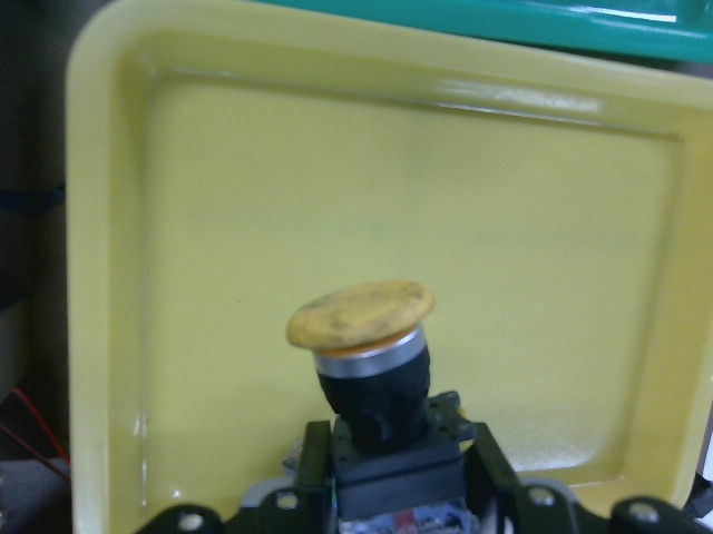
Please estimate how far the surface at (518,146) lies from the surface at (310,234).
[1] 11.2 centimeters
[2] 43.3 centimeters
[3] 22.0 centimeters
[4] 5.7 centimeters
1
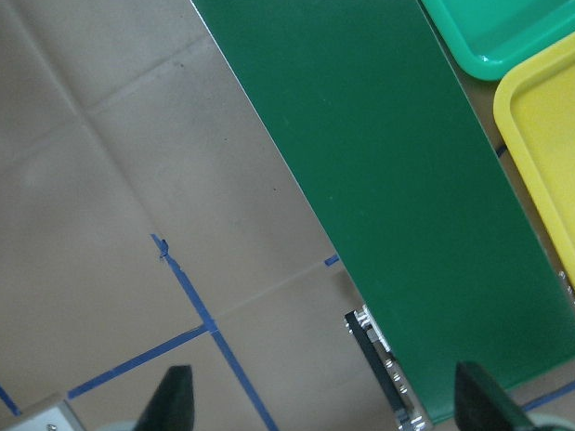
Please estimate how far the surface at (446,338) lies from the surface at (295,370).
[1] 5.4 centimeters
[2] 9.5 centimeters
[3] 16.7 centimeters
3
